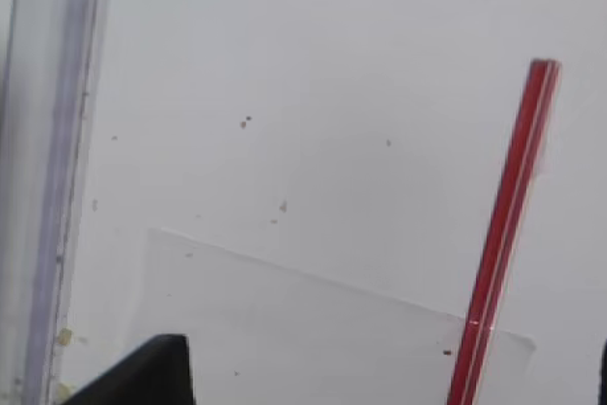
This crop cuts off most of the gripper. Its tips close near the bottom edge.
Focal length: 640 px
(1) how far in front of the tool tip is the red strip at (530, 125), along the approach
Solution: 136mm in the pointing direction.
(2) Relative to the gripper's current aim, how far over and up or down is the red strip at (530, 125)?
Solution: Go 51mm to the right and 14mm up.
